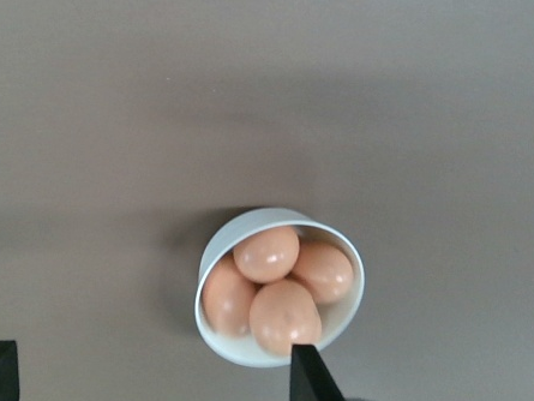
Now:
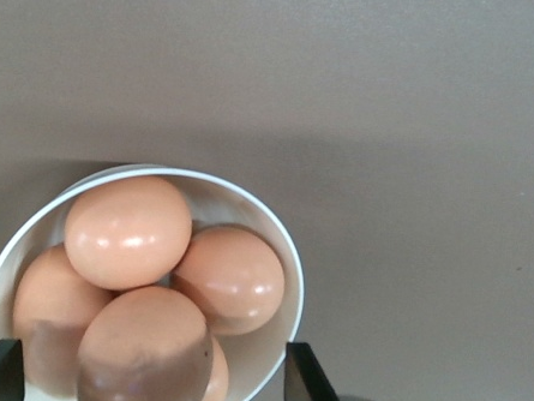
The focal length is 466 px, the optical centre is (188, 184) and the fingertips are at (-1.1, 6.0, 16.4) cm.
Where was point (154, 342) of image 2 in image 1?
[290, 309]
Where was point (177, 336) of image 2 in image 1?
[300, 306]
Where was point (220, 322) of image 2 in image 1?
[318, 296]
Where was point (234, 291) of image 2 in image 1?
[325, 280]
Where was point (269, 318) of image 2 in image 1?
[345, 294]
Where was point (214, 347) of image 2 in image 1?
[314, 309]
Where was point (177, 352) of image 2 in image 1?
[302, 313]
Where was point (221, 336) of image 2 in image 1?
[318, 303]
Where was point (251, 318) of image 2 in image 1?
[335, 294]
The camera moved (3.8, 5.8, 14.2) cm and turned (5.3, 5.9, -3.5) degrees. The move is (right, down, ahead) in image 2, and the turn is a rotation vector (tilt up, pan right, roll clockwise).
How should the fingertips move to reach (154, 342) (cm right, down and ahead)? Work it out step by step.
In image 1: (290, 309)
Lens distortion: small
Without the rotation = (290, 309) rotated by (-5.3, -5.9, 3.5) degrees = (234, 359)
Parallax in x = 234 − 154 = 80 px
Pixels from centre = 234 − 188 = 46 px
Depth = (focal length × move right − pixels from centre × move ahead) ÷ parallax = (466 × 3.8 − 46 × 14.2) ÷ 80 = (1770.8 − 653.2) ÷ 80 = 1117.6 ÷ 80 = 14.0 cm
Right of the camera = (x − centre x) × depth ÷ focal length = (154 − 188) × 14.0 ÷ 466 = -1.0 cm
Down from the camera = (y − centre y) × depth ÷ focal length = (342 − 184) × 14.0 ÷ 466 = 4.7 cm
Offset = (right, down, depth) − fingertips = (-1.0, 4.7, 14.0) − (-1.1, 6.0, 16.4) = (0.1, -1.3, -2.4) cm
Would the fingertips close on that exact spot? maybe
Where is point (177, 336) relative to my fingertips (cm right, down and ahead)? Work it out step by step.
In image 1: (300, 306)
Lens distortion: small
Without the rotation = (300, 306) rotated by (-5.3, -5.9, 3.5) degrees = (244, 356)
Parallax in x = 244 − 177 = 67 px
Pixels from centre = 244 − 188 = 56 px
Depth = (focal length × move right − pixels from centre × move ahead) ÷ parallax = (466 × 3.8 − 56 × 14.2) ÷ 67 = (1770.8 − 795.2) ÷ 67 = 975.6 ÷ 67 = 14.6 cm
Right of the camera = (x − centre x) × depth ÷ focal length = (177 − 188) × 14.6 ÷ 466 = -0.3 cm
Down from the camera = (y − centre y) × depth ÷ focal length = (336 − 184) × 14.6 ÷ 466 = 4.8 cm
Offset = (right, down, depth) − fingertips = (-0.3, 4.8, 14.6) − (-1.1, 6.0, 16.4) = (0.8, -1.2, -1.8) cm
Would the fingertips close on that exact spot? maybe
